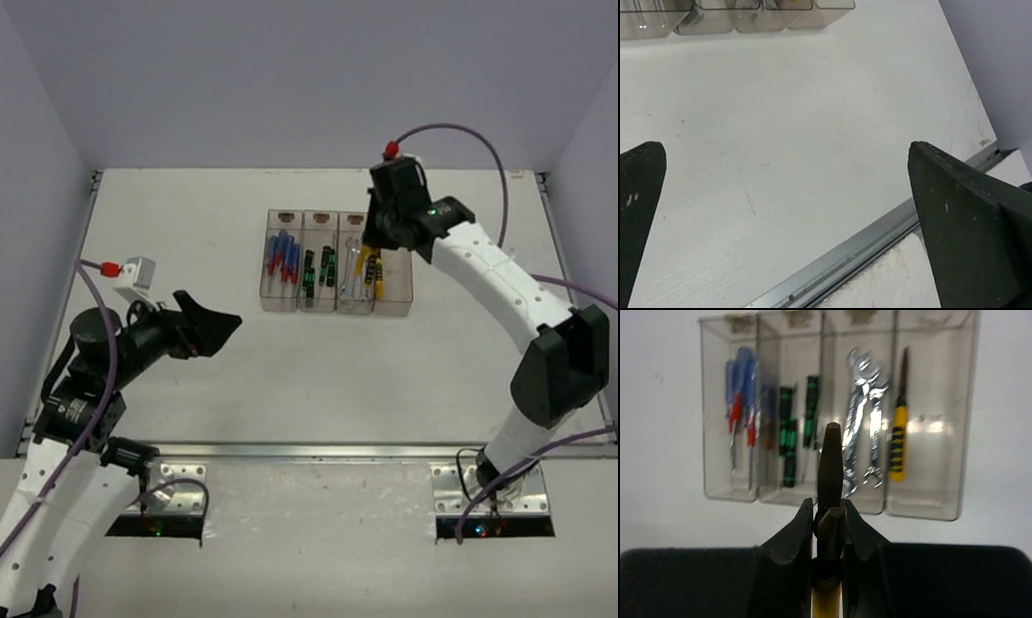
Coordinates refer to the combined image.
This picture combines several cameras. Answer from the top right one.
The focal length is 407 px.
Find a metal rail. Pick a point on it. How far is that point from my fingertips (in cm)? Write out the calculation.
Where the fingertips would meet: at (785, 148), depth ≈ 14.9 cm
Metal rail: at (861, 259), depth ≈ 47.7 cm
Forward = object depth − fingertip depth = 47.7 − 14.9 = 32.8 cm
Right of the fingertips ≈ 7.7 cm
Down from the fingertips ≈ 16.8 cm
Straight-line distance = √(forward² + right² + down²) = √(32.8² + 7.7² + 16.8²) = 37.6 cm
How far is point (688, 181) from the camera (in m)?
0.378
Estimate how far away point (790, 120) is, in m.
0.476
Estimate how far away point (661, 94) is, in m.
0.387
